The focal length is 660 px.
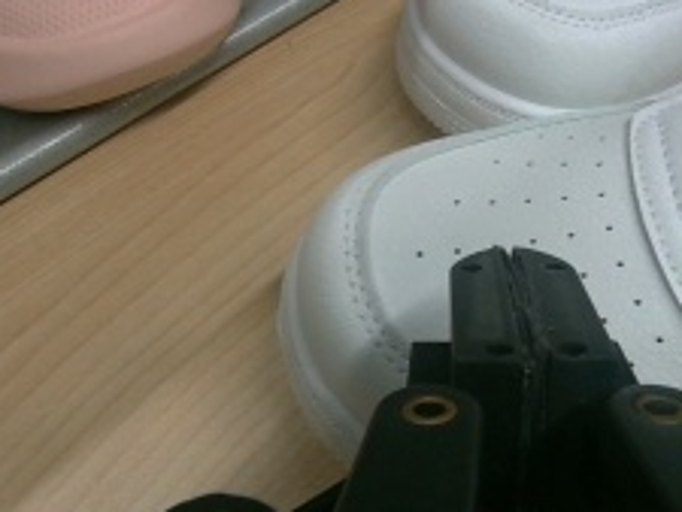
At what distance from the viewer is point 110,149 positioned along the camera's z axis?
8.54 inches

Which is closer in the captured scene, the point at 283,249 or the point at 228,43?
the point at 283,249

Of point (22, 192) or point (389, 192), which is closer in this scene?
point (389, 192)

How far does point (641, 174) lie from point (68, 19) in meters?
0.157

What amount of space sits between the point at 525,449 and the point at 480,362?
0.013 metres

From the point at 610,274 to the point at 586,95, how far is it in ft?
0.244

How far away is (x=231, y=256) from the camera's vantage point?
0.195 metres

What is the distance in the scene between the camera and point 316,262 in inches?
5.38

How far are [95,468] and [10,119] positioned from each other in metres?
0.109

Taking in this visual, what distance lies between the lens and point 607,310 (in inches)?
4.15

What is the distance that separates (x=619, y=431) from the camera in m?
0.066

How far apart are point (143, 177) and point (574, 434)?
0.167 m

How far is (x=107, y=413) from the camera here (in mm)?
173

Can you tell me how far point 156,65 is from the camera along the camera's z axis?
198 millimetres

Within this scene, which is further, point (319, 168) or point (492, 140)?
point (319, 168)

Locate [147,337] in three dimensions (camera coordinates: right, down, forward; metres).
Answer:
(-0.050, 0.022, 0.183)

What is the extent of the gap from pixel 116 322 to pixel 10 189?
0.179 feet

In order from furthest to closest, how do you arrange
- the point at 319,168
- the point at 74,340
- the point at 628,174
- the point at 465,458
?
the point at 319,168 > the point at 74,340 > the point at 628,174 > the point at 465,458

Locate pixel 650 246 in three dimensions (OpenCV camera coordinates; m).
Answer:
(0.059, -0.002, 0.118)

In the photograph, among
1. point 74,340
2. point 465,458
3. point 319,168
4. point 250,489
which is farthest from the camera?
point 319,168

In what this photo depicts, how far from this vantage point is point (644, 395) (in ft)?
0.230

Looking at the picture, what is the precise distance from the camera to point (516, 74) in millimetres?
173

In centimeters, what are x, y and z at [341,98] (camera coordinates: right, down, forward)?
(0.1, -5.3, 22.5)
